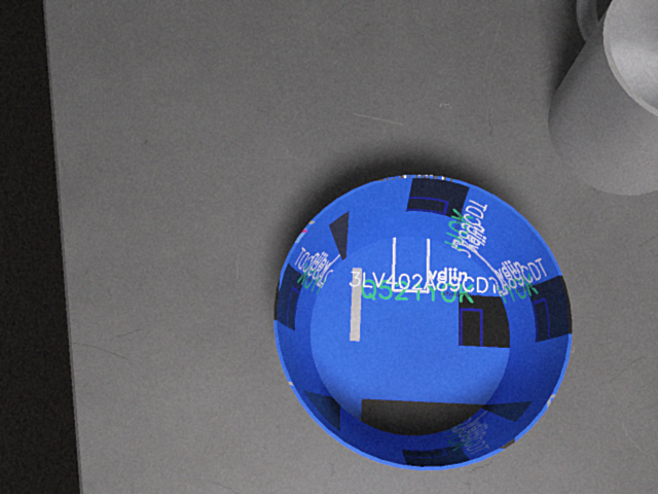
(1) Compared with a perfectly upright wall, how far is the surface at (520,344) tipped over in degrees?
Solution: about 17°
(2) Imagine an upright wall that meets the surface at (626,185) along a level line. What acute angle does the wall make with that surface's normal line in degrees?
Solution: about 90°
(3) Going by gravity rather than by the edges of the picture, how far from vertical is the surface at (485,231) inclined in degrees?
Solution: about 15°
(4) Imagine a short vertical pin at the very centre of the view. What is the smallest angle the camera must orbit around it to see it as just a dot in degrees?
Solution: about 15°
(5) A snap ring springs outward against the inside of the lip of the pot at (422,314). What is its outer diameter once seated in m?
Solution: about 0.124m
